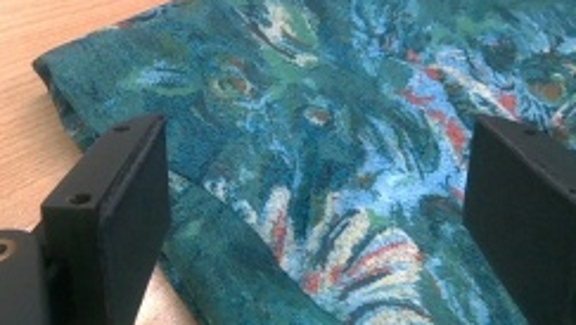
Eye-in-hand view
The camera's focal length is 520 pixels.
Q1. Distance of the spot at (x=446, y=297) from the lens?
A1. 6.3 inches from the camera.

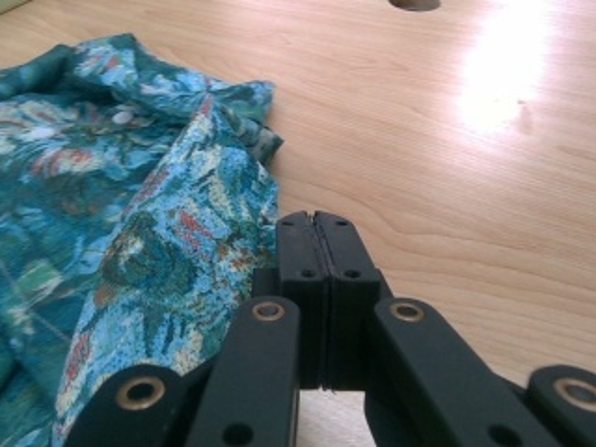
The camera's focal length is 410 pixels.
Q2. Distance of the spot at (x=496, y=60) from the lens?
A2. 12.8 inches from the camera.

